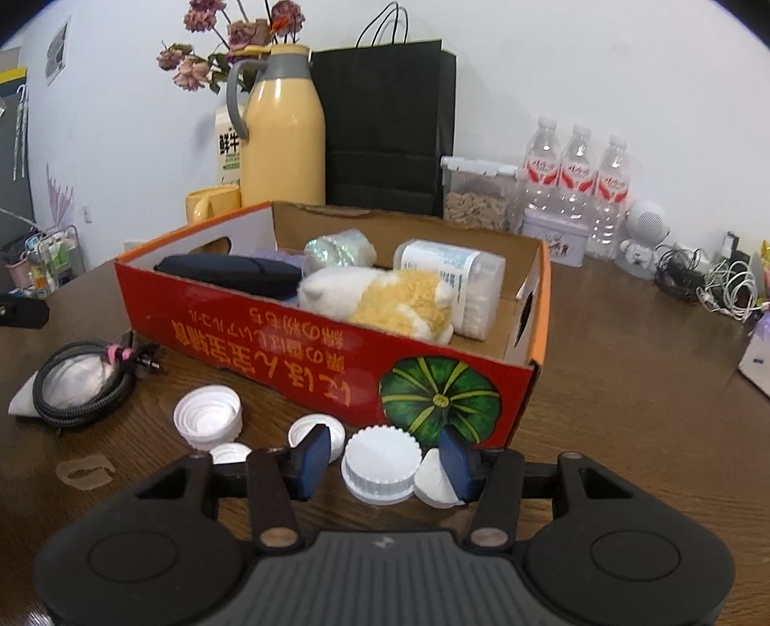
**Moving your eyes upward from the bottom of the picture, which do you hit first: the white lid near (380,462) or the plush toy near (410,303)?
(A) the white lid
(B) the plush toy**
A

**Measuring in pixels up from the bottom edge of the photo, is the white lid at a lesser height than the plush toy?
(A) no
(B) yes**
B

